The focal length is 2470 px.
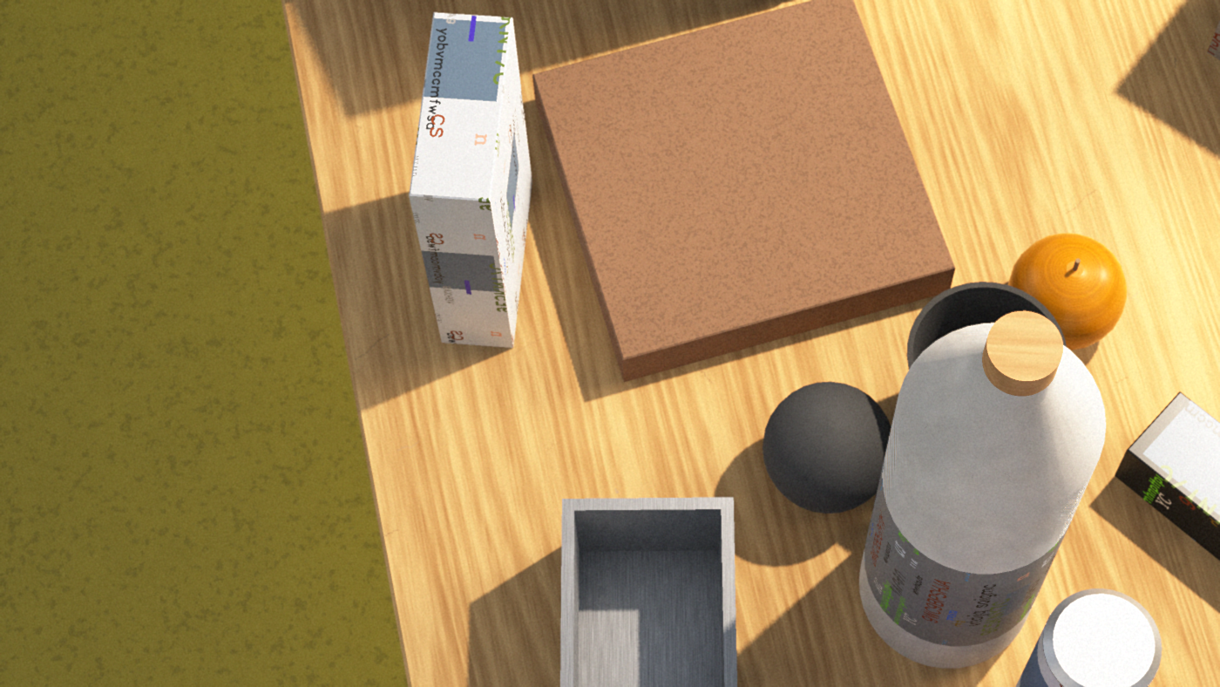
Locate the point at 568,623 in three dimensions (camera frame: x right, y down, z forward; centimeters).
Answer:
(-2.0, 13.4, 118.2)

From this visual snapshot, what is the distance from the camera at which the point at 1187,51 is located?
137.2cm

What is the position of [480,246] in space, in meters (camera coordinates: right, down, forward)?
(-0.063, -0.047, 1.197)

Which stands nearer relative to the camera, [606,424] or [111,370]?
[606,424]

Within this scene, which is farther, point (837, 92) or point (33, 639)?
point (33, 639)

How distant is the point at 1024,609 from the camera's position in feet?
3.89

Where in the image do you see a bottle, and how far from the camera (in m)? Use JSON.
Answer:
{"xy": [978, 488], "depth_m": 1.017}

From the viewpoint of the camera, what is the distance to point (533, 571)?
126.3cm

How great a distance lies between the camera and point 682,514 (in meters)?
1.21

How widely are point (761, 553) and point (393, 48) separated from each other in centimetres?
35.9

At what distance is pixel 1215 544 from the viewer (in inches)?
49.00

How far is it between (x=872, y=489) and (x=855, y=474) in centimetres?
1.8

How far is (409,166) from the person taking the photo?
1356 millimetres

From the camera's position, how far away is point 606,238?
130.1 centimetres

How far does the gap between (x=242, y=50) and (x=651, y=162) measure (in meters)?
1.12

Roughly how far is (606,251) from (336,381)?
37.68 inches

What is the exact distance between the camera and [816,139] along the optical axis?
132.1 centimetres

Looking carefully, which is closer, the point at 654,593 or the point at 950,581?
the point at 950,581
